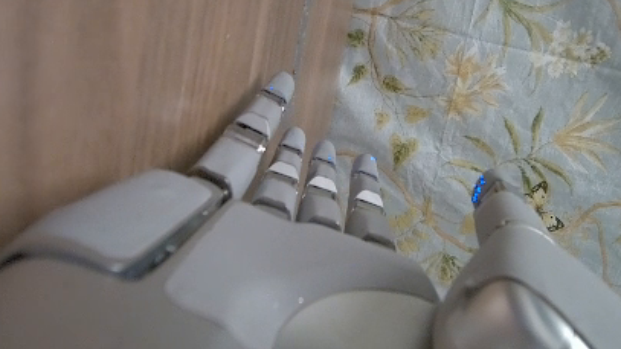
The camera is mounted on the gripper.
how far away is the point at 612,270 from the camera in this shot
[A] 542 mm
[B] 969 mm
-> A
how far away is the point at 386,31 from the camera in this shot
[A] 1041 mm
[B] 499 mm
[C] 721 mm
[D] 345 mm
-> B
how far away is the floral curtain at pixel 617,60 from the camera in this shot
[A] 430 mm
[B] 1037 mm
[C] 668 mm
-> A
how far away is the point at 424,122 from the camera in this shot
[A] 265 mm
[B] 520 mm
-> B
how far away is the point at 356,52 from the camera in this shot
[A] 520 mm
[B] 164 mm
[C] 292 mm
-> A
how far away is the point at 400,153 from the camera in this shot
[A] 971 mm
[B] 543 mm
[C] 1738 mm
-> B
